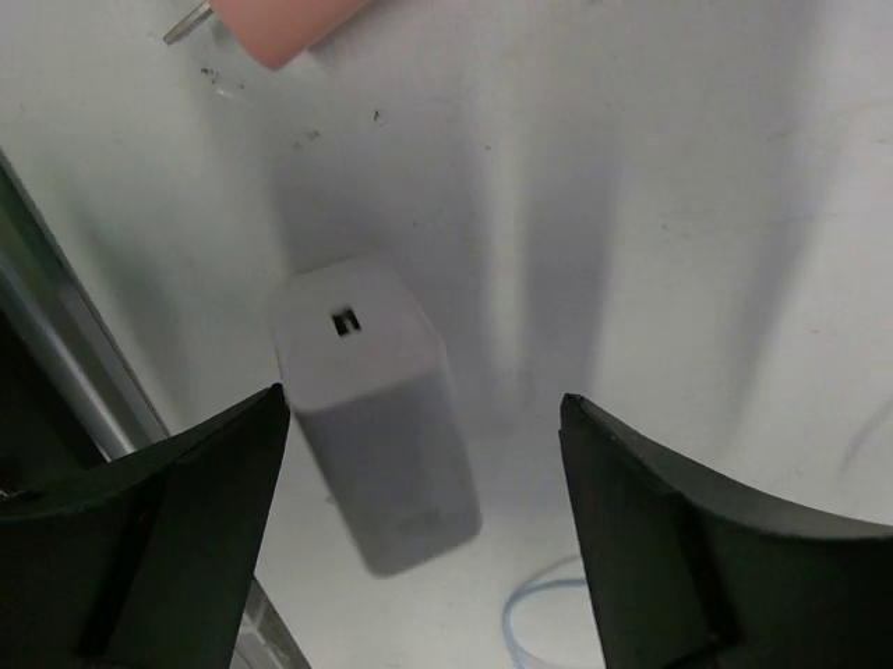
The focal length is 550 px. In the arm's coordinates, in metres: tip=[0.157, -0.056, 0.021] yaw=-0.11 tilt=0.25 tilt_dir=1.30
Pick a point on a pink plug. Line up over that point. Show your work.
Pink plug: at (288, 21)
Where the gripper would land: (423, 356)
Offset right in the picture ≈ -0.020 m
Offset up in the picture ≈ 0.091 m
Picture right, in the arm's axes = (cos(yaw), sin(yaw)) = (cos(-0.11), sin(-0.11)) = (0.994, -0.110)
Picture up, in the arm's axes = (-sin(yaw), cos(yaw)) = (0.110, 0.994)
Move = offset right × picture right + offset up × picture up = -0.020 × (0.994, -0.110) + 0.091 × (0.110, 0.994) = (-0.010, 0.093) m
Goal = tip + move = (0.157, -0.056) + (-0.010, 0.093) = (0.147, 0.037) m
Distance to move = √((-0.010)² + 0.093²) = 0.094 m
Lined up already (within 0.02 m)? 0.094 ≥ 0.02, so no
